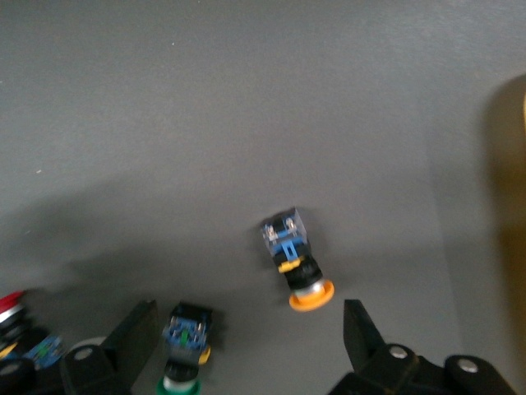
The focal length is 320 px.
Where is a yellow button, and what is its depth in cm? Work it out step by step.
Pixel: (299, 276)
Endpoints: (278, 213), (317, 308)
Apparent size = sqrt((317 - 278)^2 + (308 - 213)^2) = 103 px
True size: about 8.0 cm
Depth = focal length * true size / apparent size = 320 * 8.0 / 103 = 24.9 cm
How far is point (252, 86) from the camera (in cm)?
26.1
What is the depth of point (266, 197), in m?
0.28
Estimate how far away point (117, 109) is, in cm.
27.3
